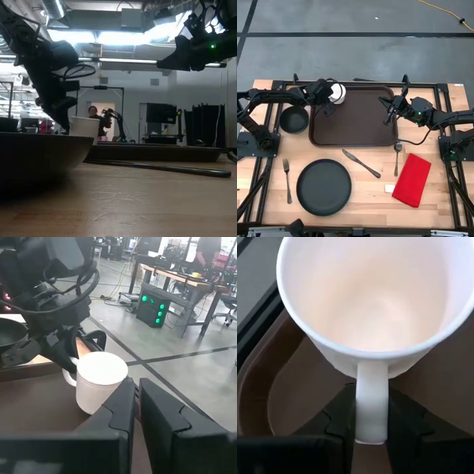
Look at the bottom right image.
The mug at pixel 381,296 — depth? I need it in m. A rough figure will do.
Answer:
0.15 m
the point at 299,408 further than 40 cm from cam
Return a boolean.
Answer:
False
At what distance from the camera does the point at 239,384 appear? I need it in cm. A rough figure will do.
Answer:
16 cm
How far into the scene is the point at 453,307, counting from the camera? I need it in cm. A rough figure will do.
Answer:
11 cm
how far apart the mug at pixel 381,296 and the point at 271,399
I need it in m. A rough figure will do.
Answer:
0.12 m
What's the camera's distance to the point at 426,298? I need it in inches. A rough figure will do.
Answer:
5 in
